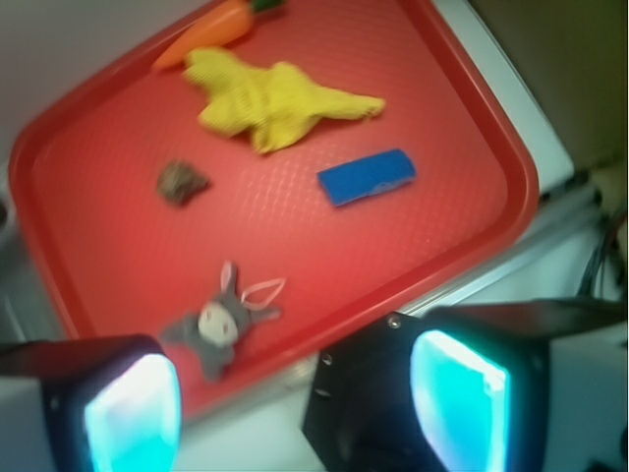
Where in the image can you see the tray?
(109,256)

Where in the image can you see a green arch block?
not in view

